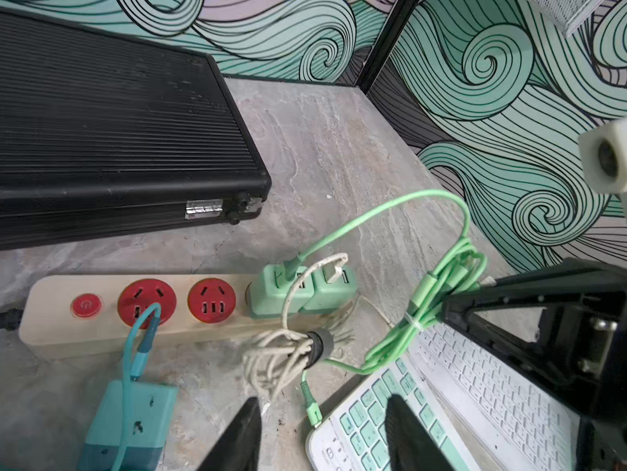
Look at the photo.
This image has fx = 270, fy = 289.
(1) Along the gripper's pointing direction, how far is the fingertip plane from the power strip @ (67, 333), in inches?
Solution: 2.8 in more.
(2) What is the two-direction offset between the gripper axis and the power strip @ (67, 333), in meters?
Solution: To line the gripper up with the power strip @ (67, 333) in its own frame, it should move 0.165 m left and 0.036 m down.
